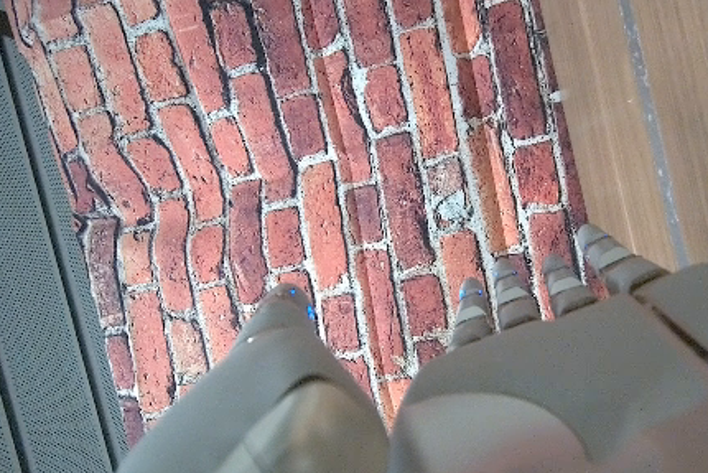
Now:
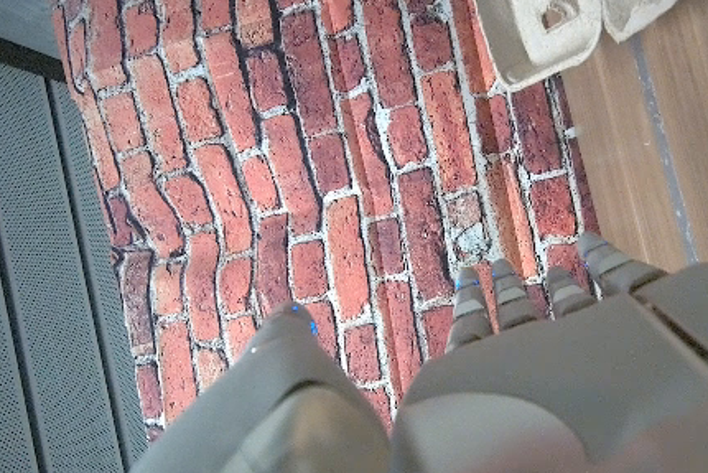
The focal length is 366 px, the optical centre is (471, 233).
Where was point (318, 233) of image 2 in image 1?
[293, 200]
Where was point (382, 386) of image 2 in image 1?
[361, 355]
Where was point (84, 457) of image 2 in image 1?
[60, 424]
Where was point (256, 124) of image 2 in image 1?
[223, 83]
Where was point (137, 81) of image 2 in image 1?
[91, 33]
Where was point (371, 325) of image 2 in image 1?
[349, 294]
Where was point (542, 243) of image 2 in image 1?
[525, 211]
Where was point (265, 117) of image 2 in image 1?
[233, 76]
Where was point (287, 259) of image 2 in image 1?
[261, 227]
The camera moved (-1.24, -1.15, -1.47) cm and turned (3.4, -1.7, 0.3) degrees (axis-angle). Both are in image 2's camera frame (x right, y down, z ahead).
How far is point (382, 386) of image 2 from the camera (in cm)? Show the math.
In image 1: (361, 355)
Lens distortion: small, but non-square pixels can throw off triangulation
Depth ≈ 57.8 cm
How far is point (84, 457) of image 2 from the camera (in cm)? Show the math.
In image 1: (60, 424)
Lens distortion: small, but non-square pixels can throw off triangulation
Depth ≈ 109.9 cm
